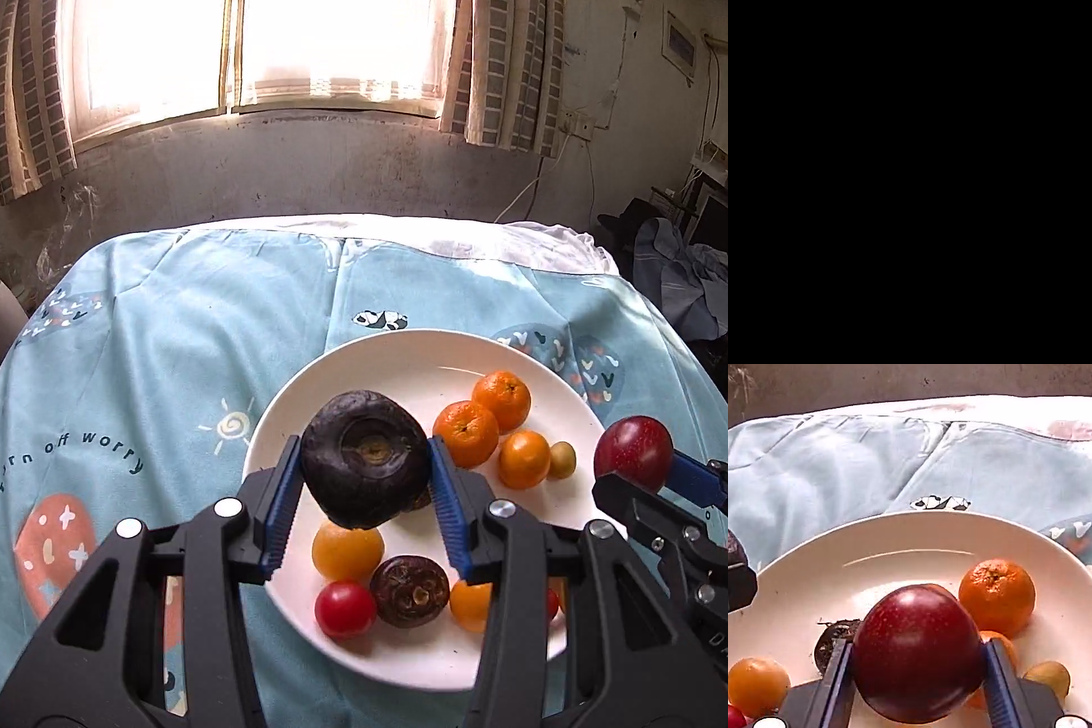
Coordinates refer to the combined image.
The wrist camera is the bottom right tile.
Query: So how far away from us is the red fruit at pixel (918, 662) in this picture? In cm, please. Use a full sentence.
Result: Relative to the camera, the red fruit at pixel (918, 662) sits at a depth of 10.3 cm.
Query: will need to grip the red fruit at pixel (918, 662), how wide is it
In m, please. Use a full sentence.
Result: Measured across, the red fruit at pixel (918, 662) comes to 0.038 m.
